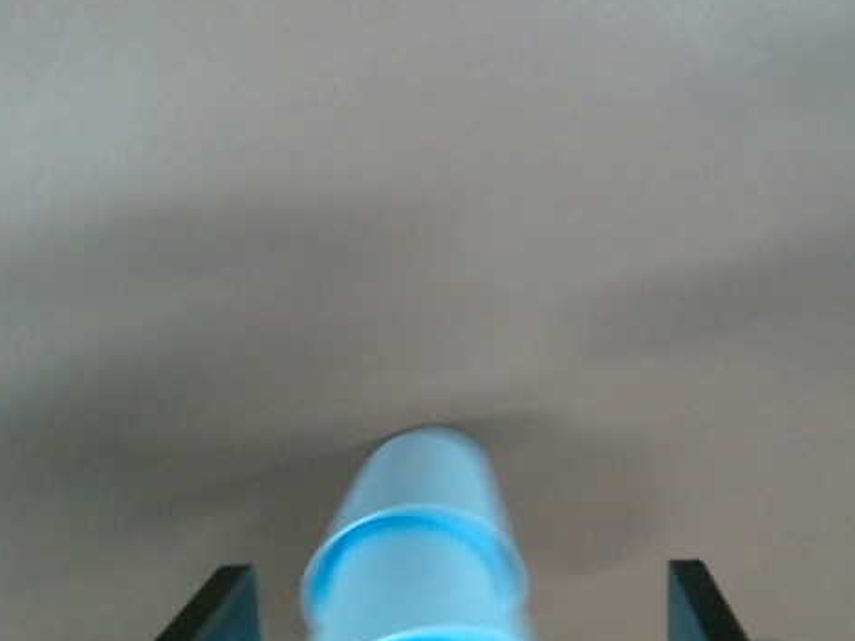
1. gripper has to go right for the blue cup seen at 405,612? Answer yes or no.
no
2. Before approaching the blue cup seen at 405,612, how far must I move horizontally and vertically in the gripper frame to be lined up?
left: 1.9 cm, down: 2.7 cm
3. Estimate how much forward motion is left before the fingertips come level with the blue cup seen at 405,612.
3.1 cm
